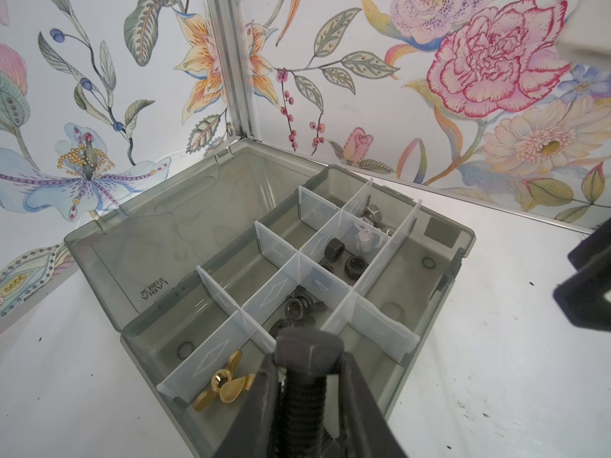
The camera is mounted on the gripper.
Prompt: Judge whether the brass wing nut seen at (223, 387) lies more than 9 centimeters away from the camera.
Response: yes

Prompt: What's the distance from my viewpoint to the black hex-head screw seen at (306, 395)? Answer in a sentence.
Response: The black hex-head screw seen at (306, 395) appears at a camera distance of 8.2 centimeters.

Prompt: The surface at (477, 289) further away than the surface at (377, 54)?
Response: no

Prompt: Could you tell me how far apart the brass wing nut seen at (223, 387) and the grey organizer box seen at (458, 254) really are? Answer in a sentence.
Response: The brass wing nut seen at (223, 387) and the grey organizer box seen at (458, 254) sit about 24.7 centimeters from each other.

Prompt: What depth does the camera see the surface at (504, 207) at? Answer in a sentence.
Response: The camera's distance to the surface at (504, 207) comes out to 44.0 centimeters.

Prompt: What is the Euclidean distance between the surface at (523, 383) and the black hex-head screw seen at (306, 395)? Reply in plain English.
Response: Straight-line distance, the surface at (523, 383) to the black hex-head screw seen at (306, 395): 25.3 centimeters.

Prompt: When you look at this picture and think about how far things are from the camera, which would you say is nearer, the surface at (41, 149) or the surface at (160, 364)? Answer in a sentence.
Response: Between the surface at (41, 149) and the surface at (160, 364), the one that comes first in depth is the surface at (160, 364).

